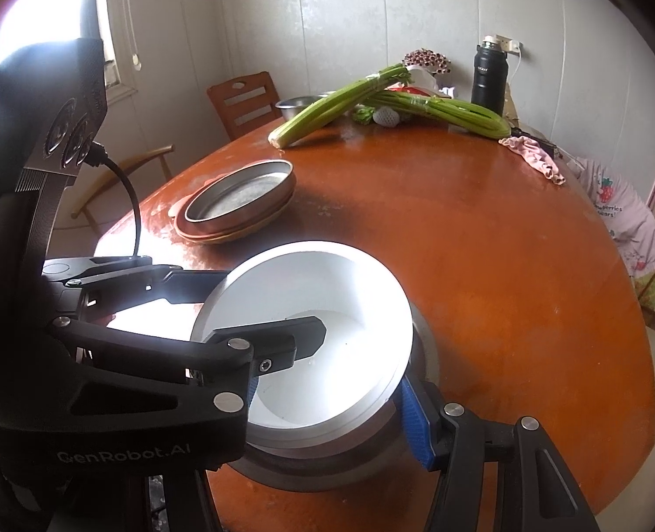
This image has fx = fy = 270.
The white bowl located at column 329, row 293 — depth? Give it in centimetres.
15.0 centimetres

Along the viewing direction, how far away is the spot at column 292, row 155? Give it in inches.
18.3 inches

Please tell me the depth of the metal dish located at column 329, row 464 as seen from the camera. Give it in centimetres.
9.7 centimetres

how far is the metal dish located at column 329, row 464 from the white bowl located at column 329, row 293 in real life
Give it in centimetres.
9.0 centimetres

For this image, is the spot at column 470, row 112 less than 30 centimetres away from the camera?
no

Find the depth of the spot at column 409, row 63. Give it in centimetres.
79.3 centimetres

